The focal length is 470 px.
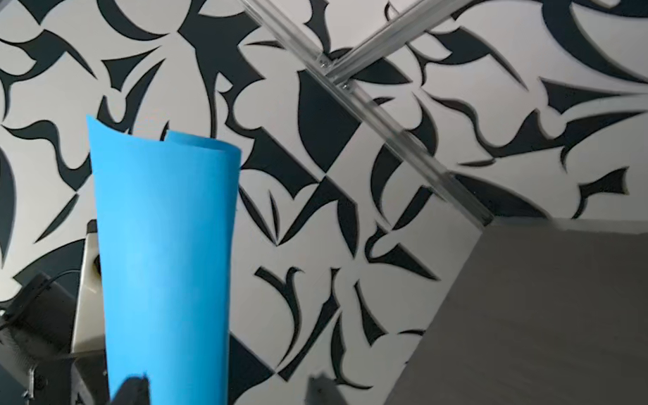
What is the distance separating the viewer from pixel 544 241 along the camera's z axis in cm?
84.6

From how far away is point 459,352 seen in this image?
2.739 ft

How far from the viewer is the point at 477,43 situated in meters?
0.652

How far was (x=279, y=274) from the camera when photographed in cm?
89.2

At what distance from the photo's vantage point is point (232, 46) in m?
0.847

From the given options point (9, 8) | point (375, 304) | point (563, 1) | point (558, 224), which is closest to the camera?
point (563, 1)

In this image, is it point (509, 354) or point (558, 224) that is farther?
point (558, 224)

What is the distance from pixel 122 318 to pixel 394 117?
0.832 meters

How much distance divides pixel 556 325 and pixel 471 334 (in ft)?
0.454

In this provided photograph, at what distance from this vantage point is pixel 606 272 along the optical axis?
727mm

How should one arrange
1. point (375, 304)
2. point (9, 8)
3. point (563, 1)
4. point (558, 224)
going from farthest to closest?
point (375, 304)
point (558, 224)
point (9, 8)
point (563, 1)

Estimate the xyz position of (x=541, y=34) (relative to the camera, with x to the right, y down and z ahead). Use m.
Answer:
(0.246, -0.186, 0.585)

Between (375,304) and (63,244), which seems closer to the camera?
(63,244)

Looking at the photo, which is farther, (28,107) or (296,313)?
(296,313)

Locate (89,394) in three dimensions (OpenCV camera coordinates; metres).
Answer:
(-0.134, 0.101, 0.265)

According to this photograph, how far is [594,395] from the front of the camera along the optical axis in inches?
24.98

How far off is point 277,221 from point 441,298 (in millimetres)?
358

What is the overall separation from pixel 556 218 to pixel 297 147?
0.445 metres

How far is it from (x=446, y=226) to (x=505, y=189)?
14.3cm

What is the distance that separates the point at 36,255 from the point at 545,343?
0.764 meters

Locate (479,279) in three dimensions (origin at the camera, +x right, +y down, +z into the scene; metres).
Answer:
(0.253, 0.113, 0.901)

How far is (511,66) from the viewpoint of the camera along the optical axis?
65.5 centimetres

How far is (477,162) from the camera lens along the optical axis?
88.8cm
